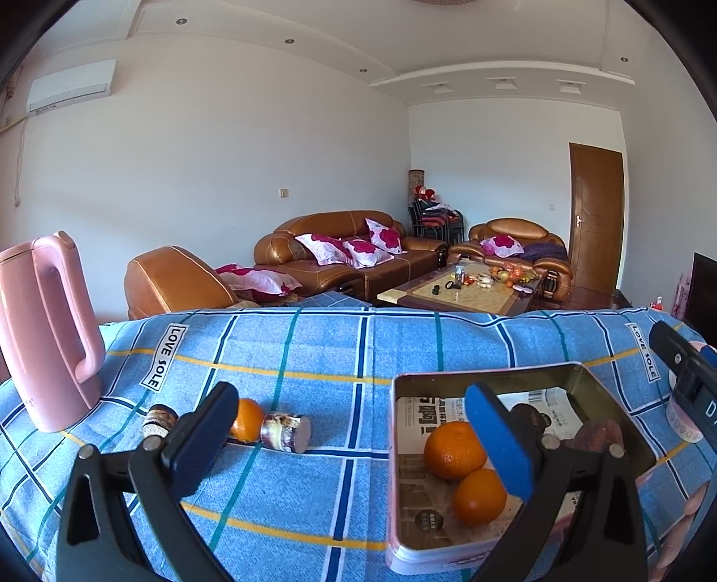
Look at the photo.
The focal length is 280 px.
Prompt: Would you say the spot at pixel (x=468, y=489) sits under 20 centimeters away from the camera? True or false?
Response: true

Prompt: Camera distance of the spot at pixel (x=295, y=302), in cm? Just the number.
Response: 143.0

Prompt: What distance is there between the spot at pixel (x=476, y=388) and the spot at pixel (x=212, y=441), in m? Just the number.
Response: 0.103

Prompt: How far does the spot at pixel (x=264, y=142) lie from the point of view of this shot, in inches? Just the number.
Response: 86.6

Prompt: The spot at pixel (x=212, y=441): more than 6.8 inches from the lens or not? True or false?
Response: false

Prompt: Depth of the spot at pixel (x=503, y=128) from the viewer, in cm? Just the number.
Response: 296.7

